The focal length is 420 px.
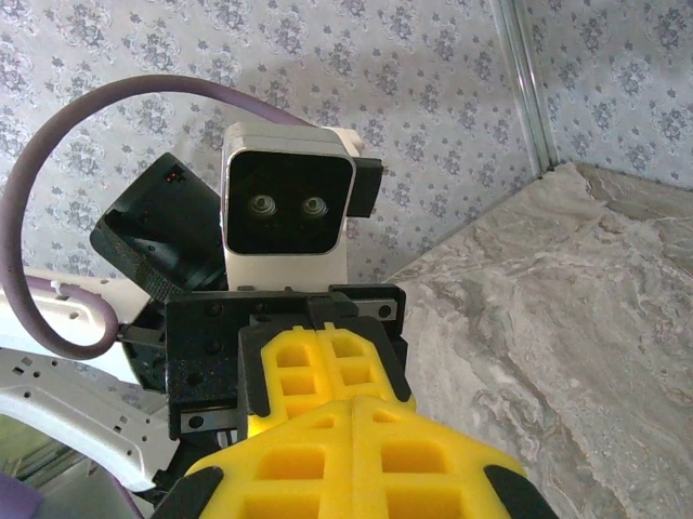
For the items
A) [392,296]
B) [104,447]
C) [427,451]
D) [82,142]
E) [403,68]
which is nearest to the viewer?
[427,451]

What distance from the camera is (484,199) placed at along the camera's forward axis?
863mm

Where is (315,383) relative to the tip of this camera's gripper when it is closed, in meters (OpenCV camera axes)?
(-0.011, 0.001, 0.031)

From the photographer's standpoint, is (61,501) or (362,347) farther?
(61,501)

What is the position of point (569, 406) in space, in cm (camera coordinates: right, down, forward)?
(23.9, 15.8, 45.3)

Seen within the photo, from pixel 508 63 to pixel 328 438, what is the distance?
0.839 m

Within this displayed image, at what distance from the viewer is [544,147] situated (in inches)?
32.87

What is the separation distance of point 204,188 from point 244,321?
10.8cm

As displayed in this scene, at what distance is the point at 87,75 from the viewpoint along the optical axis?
0.562m

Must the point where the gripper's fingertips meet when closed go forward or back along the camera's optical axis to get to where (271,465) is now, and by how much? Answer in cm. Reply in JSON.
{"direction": "back", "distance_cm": 2.2}

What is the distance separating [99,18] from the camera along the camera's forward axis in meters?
0.545

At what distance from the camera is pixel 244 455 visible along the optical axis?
67 millimetres

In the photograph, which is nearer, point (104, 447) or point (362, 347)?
point (362, 347)

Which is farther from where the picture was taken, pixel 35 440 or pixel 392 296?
pixel 35 440

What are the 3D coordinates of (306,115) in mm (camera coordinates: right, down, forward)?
(-66, -234, 682)

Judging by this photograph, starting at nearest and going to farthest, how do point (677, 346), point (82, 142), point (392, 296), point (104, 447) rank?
point (392, 296) → point (104, 447) → point (677, 346) → point (82, 142)

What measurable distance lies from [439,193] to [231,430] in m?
0.714

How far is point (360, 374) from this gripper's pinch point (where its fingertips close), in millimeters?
38

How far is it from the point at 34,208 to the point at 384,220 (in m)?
0.561

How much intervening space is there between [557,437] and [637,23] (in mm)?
539

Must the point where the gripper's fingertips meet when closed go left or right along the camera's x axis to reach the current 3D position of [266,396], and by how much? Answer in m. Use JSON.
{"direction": "left", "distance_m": 0.023}

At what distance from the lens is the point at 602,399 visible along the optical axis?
0.442 metres

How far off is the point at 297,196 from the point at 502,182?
796mm

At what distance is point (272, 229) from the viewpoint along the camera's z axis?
159mm

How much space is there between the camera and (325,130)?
0.155 metres

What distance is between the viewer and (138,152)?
0.620m

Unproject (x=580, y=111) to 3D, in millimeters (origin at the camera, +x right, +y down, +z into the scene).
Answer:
(400, -255, 719)
